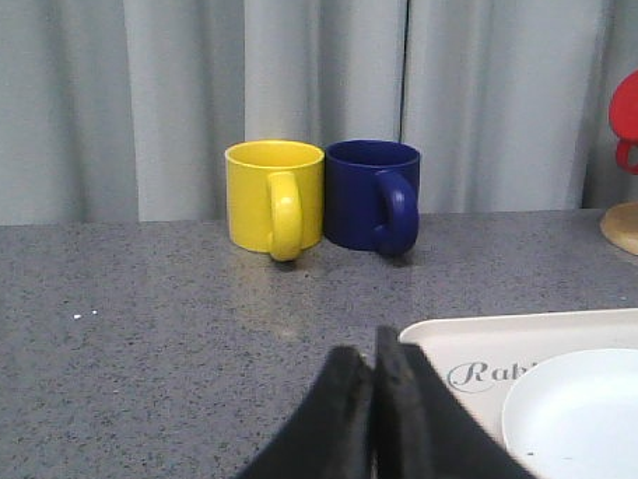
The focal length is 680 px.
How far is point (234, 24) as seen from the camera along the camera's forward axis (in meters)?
0.651

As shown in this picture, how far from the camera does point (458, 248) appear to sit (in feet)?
2.061

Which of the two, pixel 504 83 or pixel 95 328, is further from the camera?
pixel 504 83

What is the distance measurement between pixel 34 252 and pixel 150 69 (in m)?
0.190

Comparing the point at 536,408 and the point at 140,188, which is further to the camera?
the point at 140,188

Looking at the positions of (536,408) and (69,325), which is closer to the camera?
(536,408)

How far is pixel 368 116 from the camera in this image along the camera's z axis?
668mm

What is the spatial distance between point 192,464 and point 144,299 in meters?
0.197

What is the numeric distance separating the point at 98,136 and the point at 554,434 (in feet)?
1.670

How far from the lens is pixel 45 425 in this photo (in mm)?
400

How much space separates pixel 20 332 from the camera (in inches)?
19.50

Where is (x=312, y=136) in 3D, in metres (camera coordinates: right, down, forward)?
(-0.006, -0.103, 0.689)

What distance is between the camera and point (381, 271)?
584 mm

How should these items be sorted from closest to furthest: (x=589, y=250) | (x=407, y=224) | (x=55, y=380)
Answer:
(x=55, y=380), (x=407, y=224), (x=589, y=250)

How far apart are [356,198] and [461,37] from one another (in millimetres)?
192

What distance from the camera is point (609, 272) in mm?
578

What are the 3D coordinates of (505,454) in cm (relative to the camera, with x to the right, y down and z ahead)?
(2.2, 2.5, 8.0)

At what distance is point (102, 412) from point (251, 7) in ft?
1.245

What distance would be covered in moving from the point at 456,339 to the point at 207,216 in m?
0.323

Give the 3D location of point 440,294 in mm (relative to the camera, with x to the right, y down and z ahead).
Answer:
(97, 44, 543)

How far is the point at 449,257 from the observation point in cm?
61.2

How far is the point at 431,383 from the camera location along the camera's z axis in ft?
0.331

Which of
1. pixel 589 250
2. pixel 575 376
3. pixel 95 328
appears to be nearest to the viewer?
pixel 575 376
